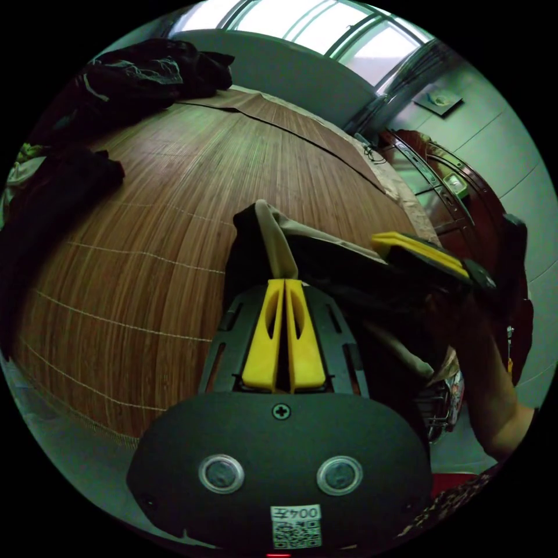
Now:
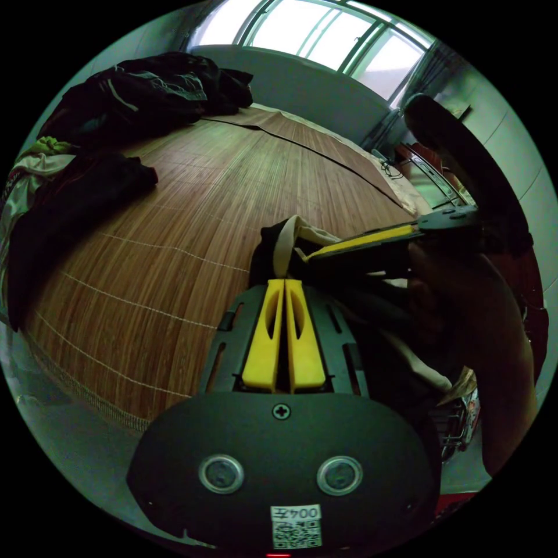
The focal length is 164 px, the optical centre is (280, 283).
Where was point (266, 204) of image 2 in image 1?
[242, 194]
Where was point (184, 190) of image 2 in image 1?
[153, 183]
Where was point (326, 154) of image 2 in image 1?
[308, 138]
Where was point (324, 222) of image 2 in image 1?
[305, 212]
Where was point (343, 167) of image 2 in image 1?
[325, 152]
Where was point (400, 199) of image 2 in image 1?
[382, 184]
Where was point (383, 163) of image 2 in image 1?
[366, 148]
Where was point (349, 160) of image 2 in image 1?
[332, 144]
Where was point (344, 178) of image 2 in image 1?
[327, 163]
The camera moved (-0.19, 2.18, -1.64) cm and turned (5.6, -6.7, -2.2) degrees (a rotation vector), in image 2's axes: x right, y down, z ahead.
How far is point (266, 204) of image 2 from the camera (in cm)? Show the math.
Match in image 1: (242, 194)
Lens distortion: too large to triangulate
Depth by eye ≈ 31.5 cm
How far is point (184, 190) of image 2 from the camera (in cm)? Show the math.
Match in image 1: (153, 183)
Lens distortion: too large to triangulate
Depth by eye ≈ 25.6 cm
